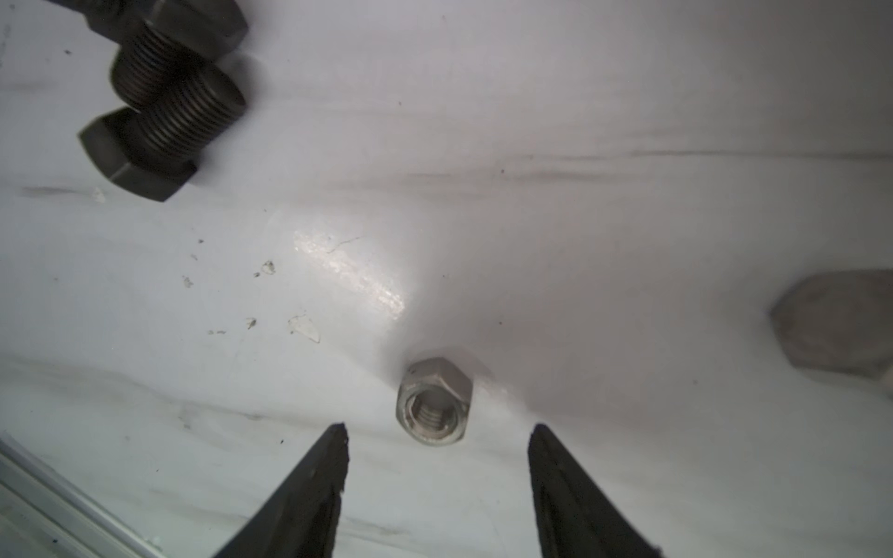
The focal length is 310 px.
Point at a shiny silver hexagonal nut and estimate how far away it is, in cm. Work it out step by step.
Position in the image: (435, 386)
Edges: (397, 395), (469, 407)
Size in pixels = sqrt((469 - 397)^2 + (407 - 395)^2) = 73 px
Real size ≈ 2.4 cm
Depth = focal length * real size / size in pixels = 310 * 2.4 / 73 = 10.2 cm
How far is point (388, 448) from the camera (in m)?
0.123
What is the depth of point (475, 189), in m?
0.091
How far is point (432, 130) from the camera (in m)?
0.089
